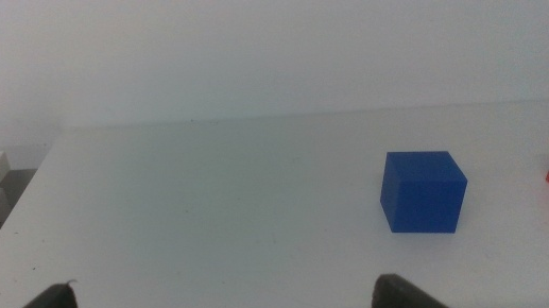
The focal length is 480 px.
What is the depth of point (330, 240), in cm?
40.7
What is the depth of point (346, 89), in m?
0.615
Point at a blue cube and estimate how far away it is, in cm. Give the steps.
Position in the image: (422, 191)
Opposite edges: (381, 192), (464, 192)
Apparent size = 464 − 381 = 83 px
Real size ≈ 6.7 cm
Distance = focal length × real size / apparent size = 480 × 6.7 / 83 = 38.7 cm
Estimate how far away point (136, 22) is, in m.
0.574
